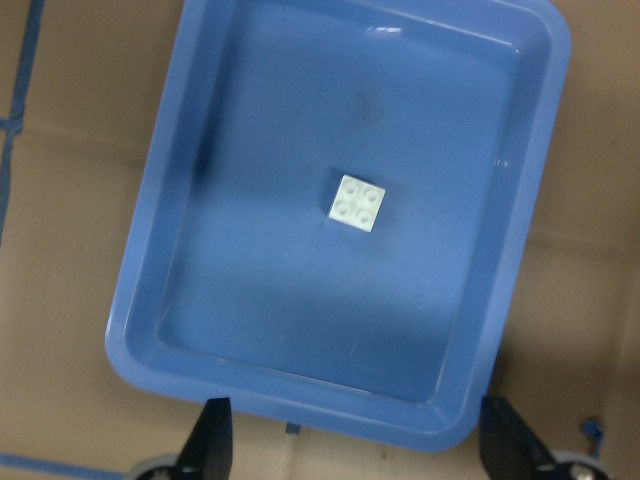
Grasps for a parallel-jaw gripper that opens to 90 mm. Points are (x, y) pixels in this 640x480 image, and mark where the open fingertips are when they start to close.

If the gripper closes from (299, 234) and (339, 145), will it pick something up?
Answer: No

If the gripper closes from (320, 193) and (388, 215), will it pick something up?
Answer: Yes

